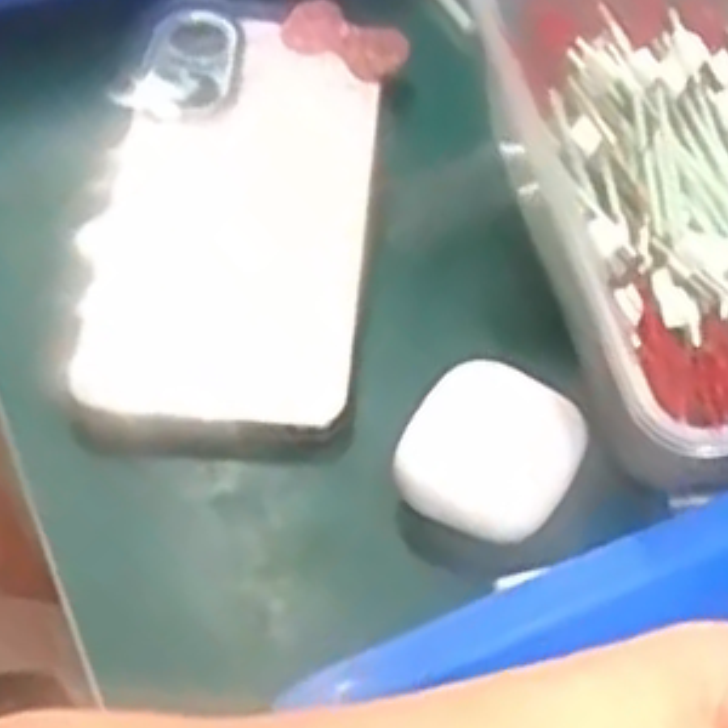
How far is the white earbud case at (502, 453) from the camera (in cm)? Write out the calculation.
Opposite edges: (529, 375), (451, 531)
Real size ~ 4.7 cm
Size in the image = sqrt((529 - 451)**2 + (531 - 375)**2) = 174 px
Focal length ~ 1470 px
Depth = focal length * real size / size in the image = 1470 * 4.7 / 174 = 39.7 cm
